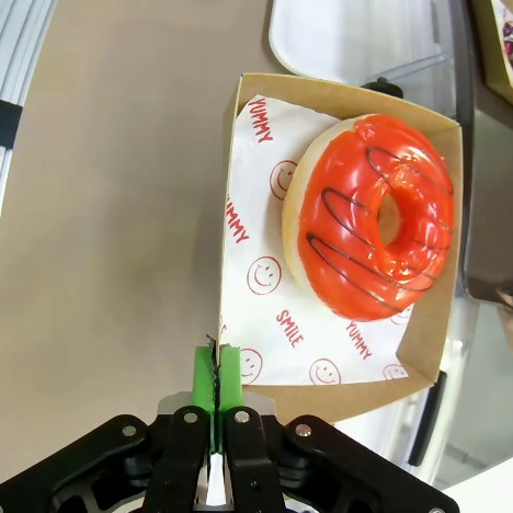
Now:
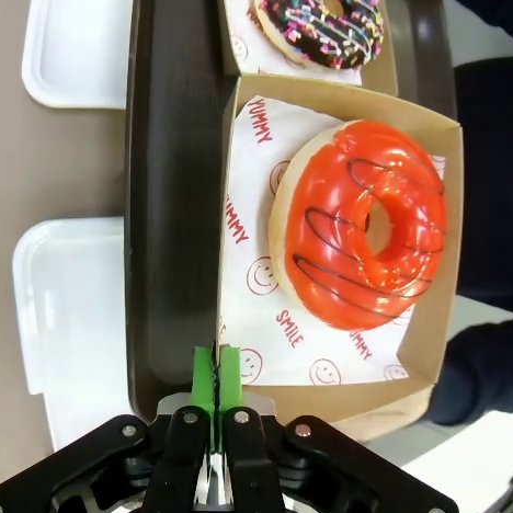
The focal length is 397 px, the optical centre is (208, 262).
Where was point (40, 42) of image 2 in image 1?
[284, 15]
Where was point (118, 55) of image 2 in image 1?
[334, 49]
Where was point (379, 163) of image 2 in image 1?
moved
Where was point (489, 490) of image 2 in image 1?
out of view
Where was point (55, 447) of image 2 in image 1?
hidden
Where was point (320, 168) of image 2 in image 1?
moved
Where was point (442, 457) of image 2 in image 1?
[487, 483]
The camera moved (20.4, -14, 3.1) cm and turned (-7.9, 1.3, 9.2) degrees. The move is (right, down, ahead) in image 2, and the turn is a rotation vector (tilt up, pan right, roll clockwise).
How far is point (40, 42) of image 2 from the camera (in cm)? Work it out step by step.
Same point in image 1: (284, 15)
Lens distortion: too large to triangulate
Estimated depth ≈ 33.9 cm
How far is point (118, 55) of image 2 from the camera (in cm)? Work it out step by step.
Same point in image 1: (334, 49)
Lens distortion: too large to triangulate
Estimated depth ≈ 38.5 cm
